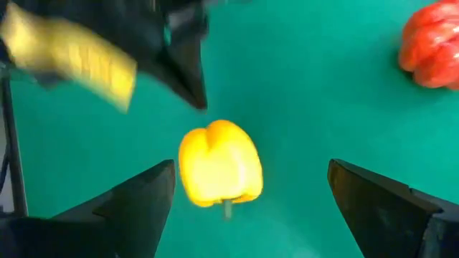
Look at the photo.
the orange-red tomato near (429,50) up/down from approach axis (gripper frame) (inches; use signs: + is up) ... +2.0
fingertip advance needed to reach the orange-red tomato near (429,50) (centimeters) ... 10.8
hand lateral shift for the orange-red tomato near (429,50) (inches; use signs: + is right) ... +6.0
